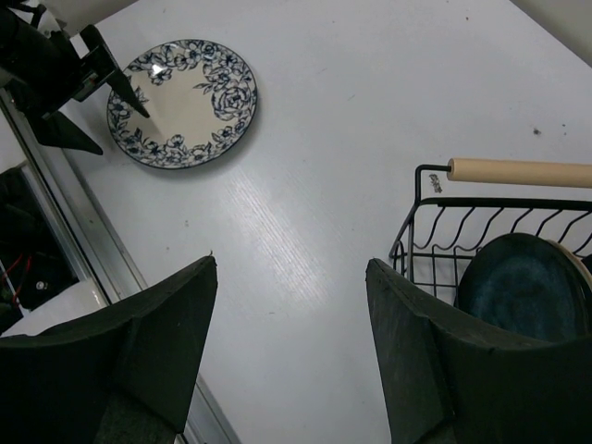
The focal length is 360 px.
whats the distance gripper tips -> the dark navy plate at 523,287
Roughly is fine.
approximately 290 millimeters
